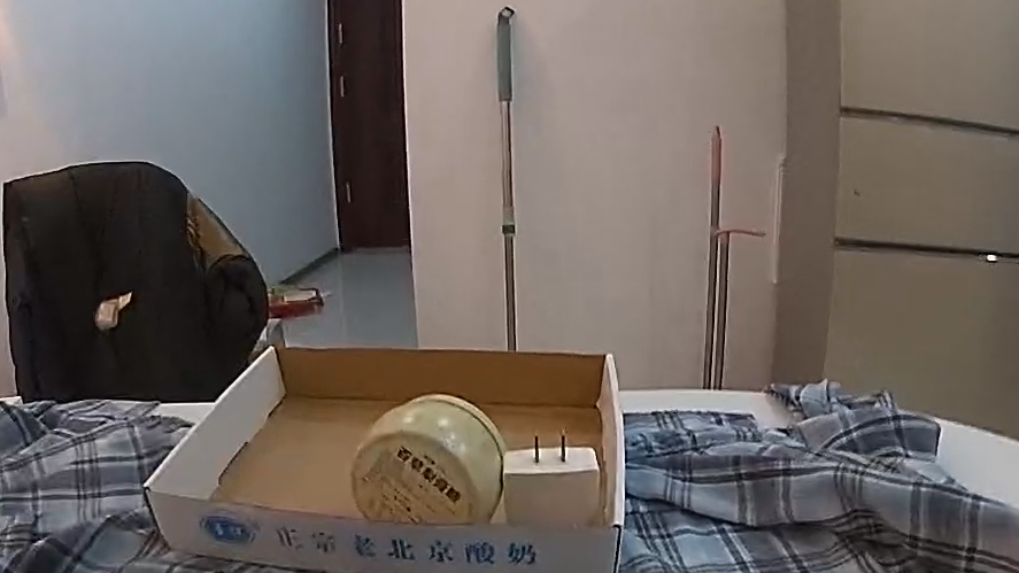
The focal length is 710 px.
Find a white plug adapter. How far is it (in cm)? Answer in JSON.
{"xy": [555, 487], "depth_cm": 33.1}
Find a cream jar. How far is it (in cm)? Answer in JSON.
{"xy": [434, 470], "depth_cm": 31.7}
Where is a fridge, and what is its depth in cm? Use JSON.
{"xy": [940, 79], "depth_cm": 107.2}
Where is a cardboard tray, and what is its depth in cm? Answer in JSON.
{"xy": [377, 539], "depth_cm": 31.3}
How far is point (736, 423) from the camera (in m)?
0.476
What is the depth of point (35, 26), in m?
1.590
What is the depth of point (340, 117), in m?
4.181
